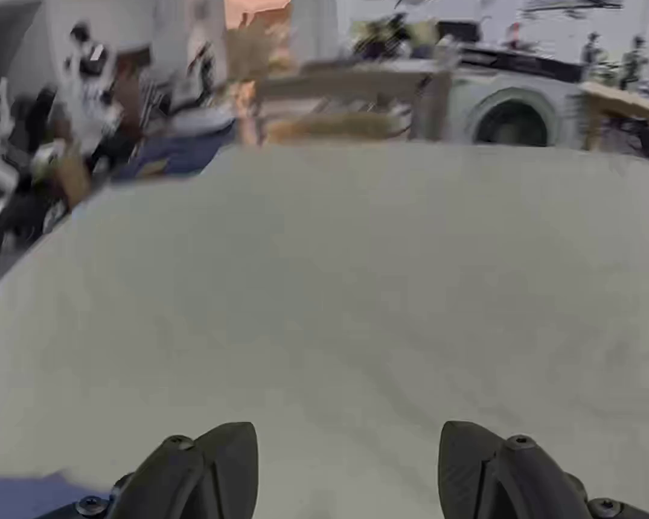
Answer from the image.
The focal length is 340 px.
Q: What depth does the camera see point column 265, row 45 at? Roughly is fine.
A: Roughly 129cm.
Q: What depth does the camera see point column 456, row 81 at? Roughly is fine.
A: Roughly 115cm.
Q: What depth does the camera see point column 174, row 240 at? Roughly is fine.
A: Roughly 53cm.
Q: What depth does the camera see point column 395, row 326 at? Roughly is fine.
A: Roughly 35cm.
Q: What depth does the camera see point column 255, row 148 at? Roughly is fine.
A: Roughly 94cm.
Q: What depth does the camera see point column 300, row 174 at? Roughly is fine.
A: Roughly 73cm.
